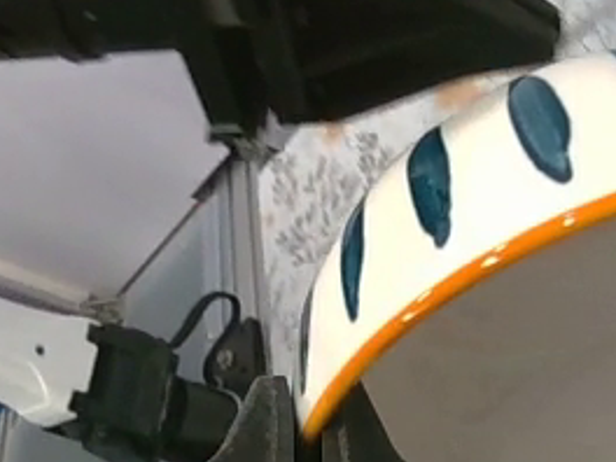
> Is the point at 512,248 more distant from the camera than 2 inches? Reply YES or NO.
YES
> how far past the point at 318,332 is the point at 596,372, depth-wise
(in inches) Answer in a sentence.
Compared with the point at 318,332, the point at 596,372 is farther from the lens by 2.3 inches.
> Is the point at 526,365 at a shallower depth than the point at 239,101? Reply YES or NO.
YES
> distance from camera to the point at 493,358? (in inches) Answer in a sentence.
The photo places the point at 493,358 at a depth of 6.9 inches.
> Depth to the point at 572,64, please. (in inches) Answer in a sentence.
Seen from the camera, the point at 572,64 lies at a depth of 4.7 inches.
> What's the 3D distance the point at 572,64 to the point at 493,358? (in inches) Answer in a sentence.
The point at 572,64 and the point at 493,358 sit about 2.9 inches from each other.
